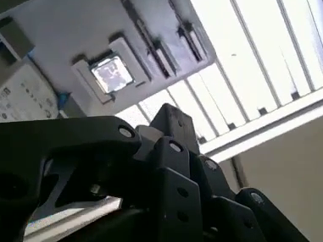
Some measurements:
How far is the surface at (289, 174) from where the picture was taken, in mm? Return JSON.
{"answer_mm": 1413}
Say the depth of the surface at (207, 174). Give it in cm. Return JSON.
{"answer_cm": 11.4}
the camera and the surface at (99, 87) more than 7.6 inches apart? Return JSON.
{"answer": true}
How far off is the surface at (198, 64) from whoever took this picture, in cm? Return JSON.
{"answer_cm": 35.6}
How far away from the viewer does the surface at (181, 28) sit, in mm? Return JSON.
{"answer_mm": 337}
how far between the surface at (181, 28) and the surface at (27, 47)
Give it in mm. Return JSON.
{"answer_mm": 154}
